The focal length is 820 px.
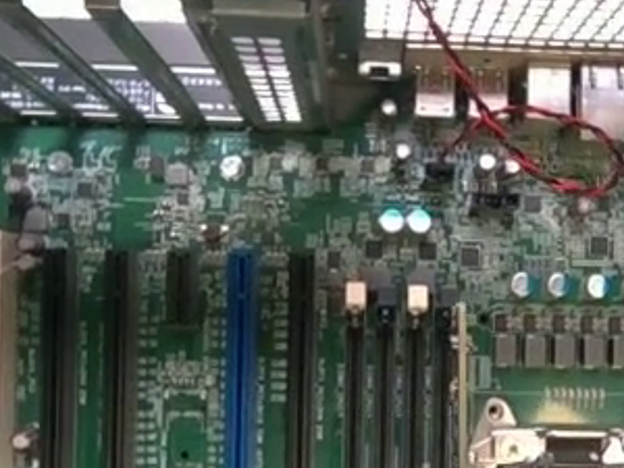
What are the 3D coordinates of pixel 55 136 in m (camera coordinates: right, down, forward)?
(-0.088, -0.033, 0.297)

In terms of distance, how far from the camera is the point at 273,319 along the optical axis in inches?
11.27

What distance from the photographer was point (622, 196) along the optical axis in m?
0.285

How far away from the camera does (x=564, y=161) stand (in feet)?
0.941

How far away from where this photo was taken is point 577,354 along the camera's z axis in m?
0.278

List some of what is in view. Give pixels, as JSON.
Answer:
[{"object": "ram", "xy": [462, 433]}]

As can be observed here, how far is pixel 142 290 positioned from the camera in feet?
0.952

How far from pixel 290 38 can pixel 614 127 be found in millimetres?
119

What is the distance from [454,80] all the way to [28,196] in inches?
5.93

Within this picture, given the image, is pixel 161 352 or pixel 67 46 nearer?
pixel 67 46

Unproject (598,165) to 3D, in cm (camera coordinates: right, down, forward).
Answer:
(10.2, -2.5, 28.6)

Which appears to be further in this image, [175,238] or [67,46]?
[175,238]

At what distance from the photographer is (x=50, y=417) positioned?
281 mm

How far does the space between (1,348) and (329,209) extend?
0.118 meters

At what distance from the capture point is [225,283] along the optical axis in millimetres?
289

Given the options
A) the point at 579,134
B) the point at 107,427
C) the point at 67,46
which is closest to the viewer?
the point at 67,46

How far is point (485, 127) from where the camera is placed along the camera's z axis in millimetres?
289

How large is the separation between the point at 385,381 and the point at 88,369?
102 mm
